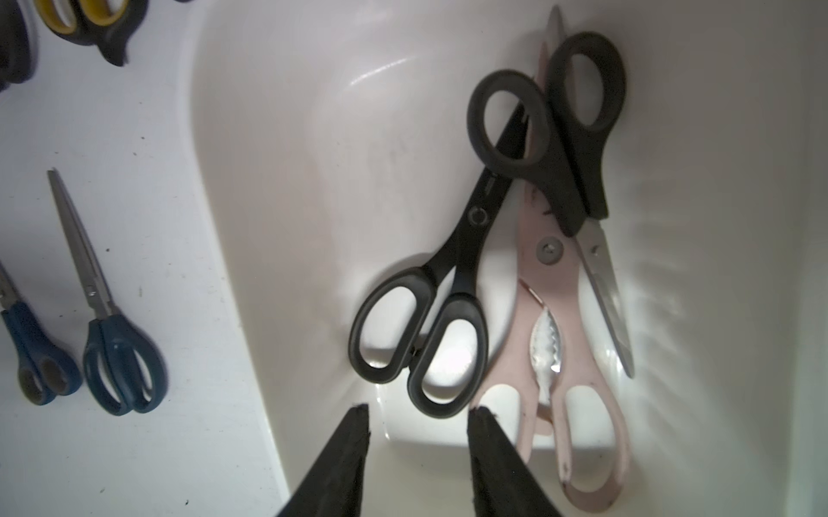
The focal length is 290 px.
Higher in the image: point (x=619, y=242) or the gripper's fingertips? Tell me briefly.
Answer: Point (x=619, y=242) is higher in the image.
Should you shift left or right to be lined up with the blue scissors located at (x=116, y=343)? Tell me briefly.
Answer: From what I can see, left.
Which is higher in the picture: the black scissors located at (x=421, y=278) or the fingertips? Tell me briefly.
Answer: The black scissors located at (x=421, y=278) is higher in the picture.
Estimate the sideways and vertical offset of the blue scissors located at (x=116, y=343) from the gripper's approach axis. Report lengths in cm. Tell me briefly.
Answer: Shift 20.9 centimeters to the left and 5.4 centimeters down.
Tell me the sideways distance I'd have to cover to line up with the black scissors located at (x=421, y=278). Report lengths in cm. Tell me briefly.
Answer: That's 0.3 centimeters to the right.
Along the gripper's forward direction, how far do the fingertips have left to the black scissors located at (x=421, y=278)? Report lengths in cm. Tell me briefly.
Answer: Roughly 6.4 centimeters.
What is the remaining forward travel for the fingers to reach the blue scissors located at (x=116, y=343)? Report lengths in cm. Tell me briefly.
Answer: About 9.2 centimeters.
